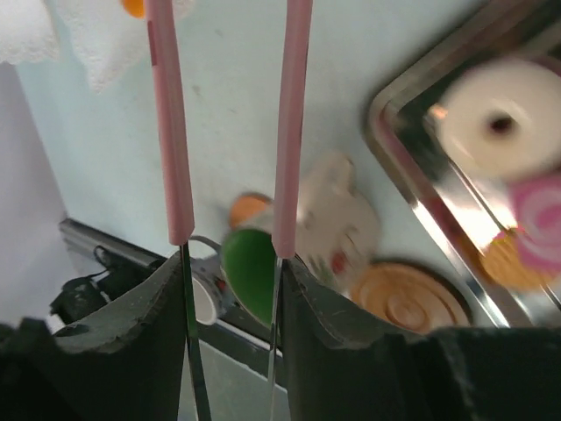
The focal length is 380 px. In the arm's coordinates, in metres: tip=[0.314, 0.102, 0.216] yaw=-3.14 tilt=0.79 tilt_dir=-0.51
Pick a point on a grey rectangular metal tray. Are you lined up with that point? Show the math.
Grey rectangular metal tray: pixel (533, 28)
Spot straight below the gripper: (414, 128)
Gap right in the image ≈ 0.052 m
Gap up in the image ≈ 0.071 m
Image right, in the arm's axes = (cos(yaw), sin(yaw)) = (cos(-3.14), sin(-3.14)) = (-1.000, -0.002)
Image up, in the arm's axes = (-sin(yaw), cos(yaw)) = (0.002, -1.000)
Move = gap right × image right + gap up × image up = 0.052 × (-1.000, -0.002) + 0.071 × (0.002, -1.000) = (-0.052, -0.071) m
New position = tip + move = (0.314, 0.102) + (-0.052, -0.071) = (0.262, 0.031) m
Length of the move = √((-0.052)² + (-0.071)²) = 0.088 m
Lined up (within 0.02 m)? 0.088 ≥ 0.02, so no
